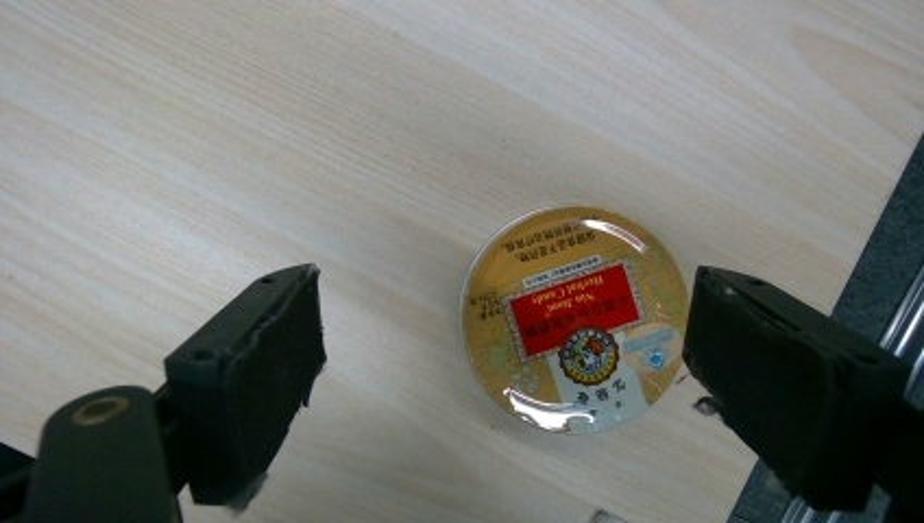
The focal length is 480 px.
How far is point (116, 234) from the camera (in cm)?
16.4
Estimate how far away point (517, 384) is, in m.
0.144
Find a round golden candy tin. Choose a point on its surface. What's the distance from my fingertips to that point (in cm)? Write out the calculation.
Where the fingertips would meet: pixel (498, 288), depth ≈ 11.2 cm
Round golden candy tin: pixel (576, 288), depth ≈ 14.5 cm
Forward = object depth − fingertip depth = 14.5 − 11.2 = 3.3 cm
Right of the fingertips ≈ 2.6 cm
Down from the fingertips ≈ 0.2 cm
Straight-line distance = √(forward² + right² + down²) = √(3.3² + 2.6² + 0.2²) = 4.2 cm
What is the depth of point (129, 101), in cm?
16.3
